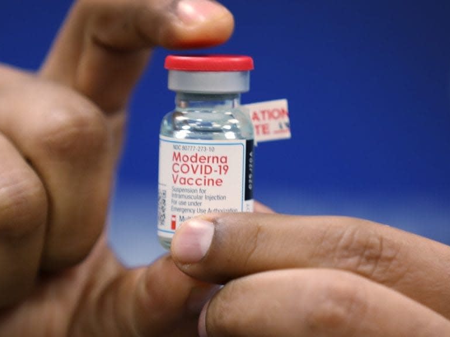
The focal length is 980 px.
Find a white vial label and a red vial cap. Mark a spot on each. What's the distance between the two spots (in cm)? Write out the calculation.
White vial label: at (203, 179), depth: about 23.7 cm
Red vial cap: at (209, 63), depth: about 23.8 cm
Difference across the image: about 2.8 cm
Depth difference = 23.8 - 23.7 = 0.1 cm
Distance = sqrt(difference across the image^2 + depth difference^2) = sqrt(2.8^2 + 0.1^2) = 2.8 cm
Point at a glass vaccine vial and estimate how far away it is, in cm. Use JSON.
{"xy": [205, 141], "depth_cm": 23.7}
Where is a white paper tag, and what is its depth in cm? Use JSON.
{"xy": [270, 120], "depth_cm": 26.6}
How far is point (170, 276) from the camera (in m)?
0.251
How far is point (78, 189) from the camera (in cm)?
26.5
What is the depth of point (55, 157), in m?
0.261
